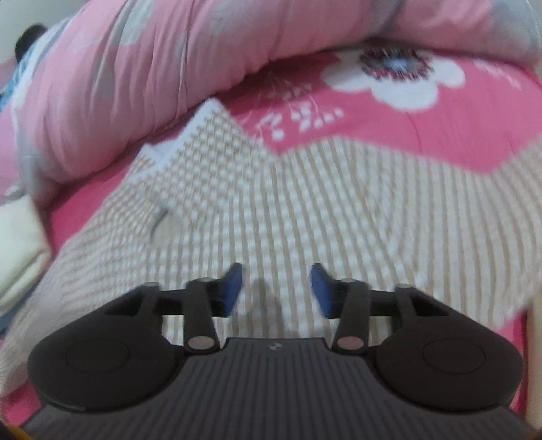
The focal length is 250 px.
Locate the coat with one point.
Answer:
(305, 203)

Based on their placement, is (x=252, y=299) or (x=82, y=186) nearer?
(x=252, y=299)

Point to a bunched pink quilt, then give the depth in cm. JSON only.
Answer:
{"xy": [136, 85], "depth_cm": 24.1}

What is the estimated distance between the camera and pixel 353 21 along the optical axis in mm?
229

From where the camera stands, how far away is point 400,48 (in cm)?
30.0

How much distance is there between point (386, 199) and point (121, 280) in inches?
9.99

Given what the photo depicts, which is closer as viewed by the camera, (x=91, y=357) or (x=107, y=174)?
(x=91, y=357)

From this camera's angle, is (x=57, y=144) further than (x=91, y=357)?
Yes

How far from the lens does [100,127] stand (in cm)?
27.2

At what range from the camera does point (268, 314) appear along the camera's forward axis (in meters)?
0.172

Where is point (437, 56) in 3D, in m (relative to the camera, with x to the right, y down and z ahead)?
(0.274, -0.263, 0.289)

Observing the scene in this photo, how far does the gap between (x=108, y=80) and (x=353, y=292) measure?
0.342 meters

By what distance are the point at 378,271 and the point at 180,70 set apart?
0.910ft

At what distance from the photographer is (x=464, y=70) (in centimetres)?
27.2

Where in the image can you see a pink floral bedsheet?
[373, 112]

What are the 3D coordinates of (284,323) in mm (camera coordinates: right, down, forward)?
(9, 74, 166)

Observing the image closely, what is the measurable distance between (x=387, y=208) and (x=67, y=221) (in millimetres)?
468

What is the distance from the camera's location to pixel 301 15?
0.211 m

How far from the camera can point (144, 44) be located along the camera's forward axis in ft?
0.729

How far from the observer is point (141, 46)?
22.3 centimetres
